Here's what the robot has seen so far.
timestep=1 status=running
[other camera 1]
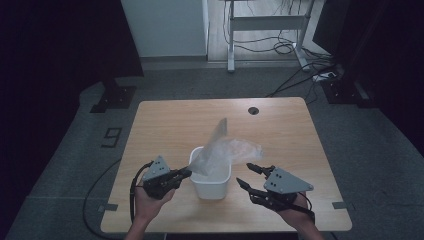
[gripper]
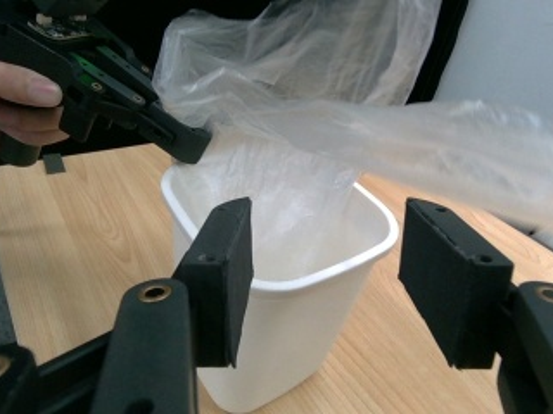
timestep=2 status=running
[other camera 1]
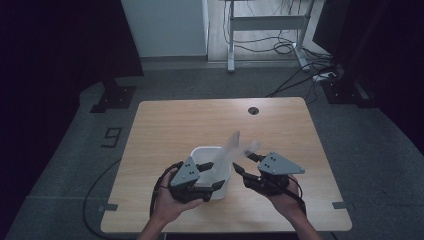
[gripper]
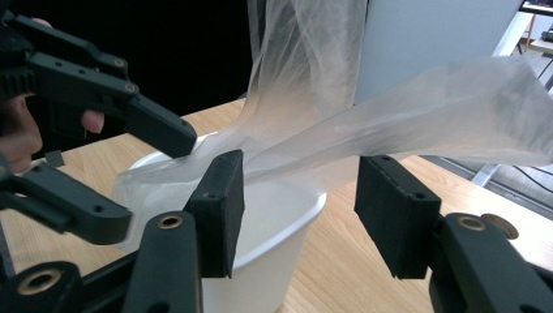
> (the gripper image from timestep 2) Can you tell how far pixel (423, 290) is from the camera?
Looking through the camera, pixel (423, 290) is about 0.325 metres away.
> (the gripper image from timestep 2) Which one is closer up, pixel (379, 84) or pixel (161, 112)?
In the depth comparison of pixel (379, 84) and pixel (161, 112), the closer one is pixel (161, 112).
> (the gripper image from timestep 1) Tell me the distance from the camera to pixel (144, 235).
The distance from the camera to pixel (144, 235) comes out to 0.411 metres.
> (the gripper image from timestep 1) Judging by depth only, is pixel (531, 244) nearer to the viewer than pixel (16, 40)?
no
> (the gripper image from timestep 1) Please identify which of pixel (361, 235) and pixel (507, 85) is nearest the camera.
Of pixel (361, 235) and pixel (507, 85), the lower depth value goes to pixel (361, 235).
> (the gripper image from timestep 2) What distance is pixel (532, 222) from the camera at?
The distance between the lens and pixel (532, 222) is 0.438 metres.
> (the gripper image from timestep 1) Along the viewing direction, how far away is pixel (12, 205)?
Measured from the camera, pixel (12, 205) is 0.418 metres away.
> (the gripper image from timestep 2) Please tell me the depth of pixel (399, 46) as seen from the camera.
The z-distance from the camera to pixel (399, 46) is 1.689 metres.
